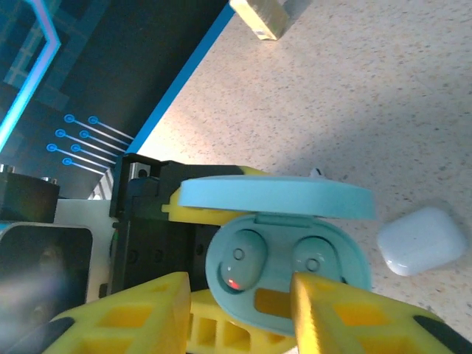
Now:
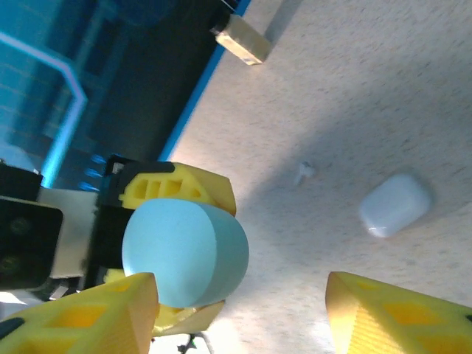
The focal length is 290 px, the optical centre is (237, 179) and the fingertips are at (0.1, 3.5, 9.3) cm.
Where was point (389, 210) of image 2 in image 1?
[417, 247]
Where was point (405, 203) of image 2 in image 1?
[436, 242]
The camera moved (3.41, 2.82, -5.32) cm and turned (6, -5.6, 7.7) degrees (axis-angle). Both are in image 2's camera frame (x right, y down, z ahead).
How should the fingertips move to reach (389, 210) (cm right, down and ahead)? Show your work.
In image 1: (417, 247)
Lens distortion: small
Corrected for the turn = (417, 247) rotated by (-6, 5.6, -7.7) degrees = (475, 256)
Parallax in x = 475 - 389 = 86 px
Pixels from centre = 475 - 237 = 238 px
Depth = (focal length * move right - pixels from centre * move ahead) / parallax = (290 * 3.41 - 238 * (-5.32)) / 86 = (988.9 - (-1266.16)) / 86 = 2255.06 / 86 = 26.2 cm
Right of the camera ≈ 13.9 cm
Down from the camera ≈ 2.8 cm
Offset = (right, down, depth) - fingertips = (13.9, 2.8, 26.2) - (0.1, 3.5, 9.3) = (13.8, -0.7, 16.9) cm
Is that point where the fingertips would close? no
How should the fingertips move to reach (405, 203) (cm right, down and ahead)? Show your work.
In image 1: (436, 242)
Lens distortion: small
Corrected for the turn = (436, 242) rotated by (-6, 5.6, -7.7) degrees = (496, 248)
Parallax in x = 496 - 405 = 91 px
Pixels from centre = 496 - 237 = 259 px
Depth = (focal length * move right - pixels from centre * move ahead) / parallax = (290 * 3.41 - 259 * (-5.32)) / 91 = (988.9 - (-1377.88)) / 91 = 2366.78 / 91 = 26.0 cm
Right of the camera ≈ 15.3 cm
Down from the camera ≈ 2.1 cm
Offset = (right, down, depth) - fingertips = (15.3, 2.1, 26.0) - (0.1, 3.5, 9.3) = (15.2, -1.4, 16.7) cm
Is that point where the fingertips would close? no
